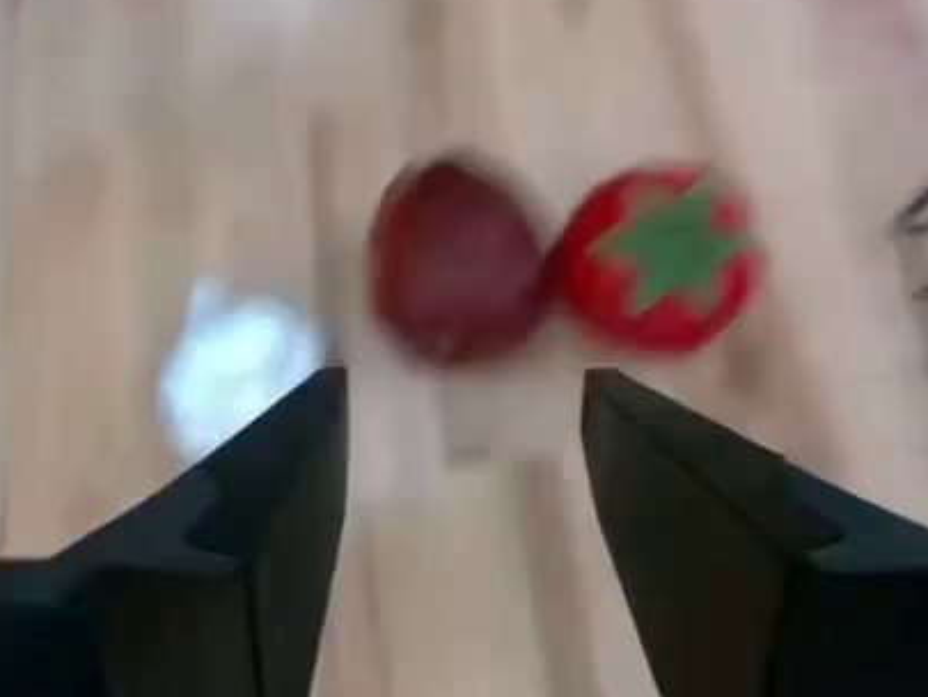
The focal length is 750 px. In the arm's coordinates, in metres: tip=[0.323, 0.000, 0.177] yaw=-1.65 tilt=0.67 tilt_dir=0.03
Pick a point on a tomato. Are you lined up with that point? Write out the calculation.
Tomato: pixel (658, 260)
Going straight down, the gripper lands at: (485, 474)
Error right in the picture ≈ 0.057 m
Error up in the picture ≈ 0.063 m
Picture right, in the arm's axes = (cos(yaw), sin(yaw)) = (cos(-1.65), sin(-1.65)) = (-0.079, -0.997)
Picture up, in the arm's axes = (-sin(yaw), cos(yaw)) = (0.997, -0.079)
Move = error right * picture right + error up * picture up = 0.057 * (-0.079, -0.997) + 0.063 * (0.997, -0.079) = (0.058, -0.062) m
Goal = tip + move = (0.323, 0.000) + (0.058, -0.062) = (0.381, -0.062) m
Length of the move = sqrt(0.058^2 + (-0.062)^2) = 0.085 m
Lined up (within 0.02 m)? 0.085 >= 0.02, so no
